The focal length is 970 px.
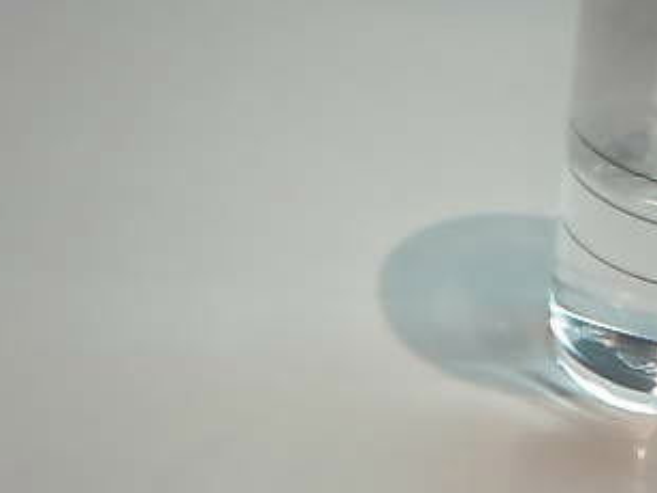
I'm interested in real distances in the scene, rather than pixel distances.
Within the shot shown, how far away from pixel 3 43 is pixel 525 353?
319 mm

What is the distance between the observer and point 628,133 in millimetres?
248

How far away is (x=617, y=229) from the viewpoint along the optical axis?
0.868ft

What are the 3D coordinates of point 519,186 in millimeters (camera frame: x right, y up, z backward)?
(80, 25, -402)

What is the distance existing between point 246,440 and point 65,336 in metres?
0.077

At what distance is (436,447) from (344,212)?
0.421 feet

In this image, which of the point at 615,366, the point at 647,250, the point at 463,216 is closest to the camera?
the point at 647,250

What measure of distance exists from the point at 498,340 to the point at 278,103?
0.614 ft

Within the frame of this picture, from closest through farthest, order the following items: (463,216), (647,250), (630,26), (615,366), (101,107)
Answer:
(630,26) → (647,250) → (615,366) → (463,216) → (101,107)

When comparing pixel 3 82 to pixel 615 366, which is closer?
pixel 615 366

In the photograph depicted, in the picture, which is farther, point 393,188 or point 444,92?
point 444,92

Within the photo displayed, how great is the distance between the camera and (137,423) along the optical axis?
0.290 metres

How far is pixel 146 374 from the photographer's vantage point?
12.12 inches

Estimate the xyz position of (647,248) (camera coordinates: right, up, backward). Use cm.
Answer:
(8.8, 0.0, -26.2)

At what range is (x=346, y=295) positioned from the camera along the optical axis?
1.116 feet

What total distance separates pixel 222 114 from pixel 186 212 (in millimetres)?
80

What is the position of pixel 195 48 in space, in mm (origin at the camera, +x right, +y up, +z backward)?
(-66, 99, -505)

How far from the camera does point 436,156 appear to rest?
0.420 m

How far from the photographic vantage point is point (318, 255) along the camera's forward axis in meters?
0.361

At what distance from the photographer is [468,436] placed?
285mm

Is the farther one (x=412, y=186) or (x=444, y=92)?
(x=444, y=92)

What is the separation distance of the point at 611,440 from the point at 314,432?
0.090m

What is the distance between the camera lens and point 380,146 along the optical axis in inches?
16.79
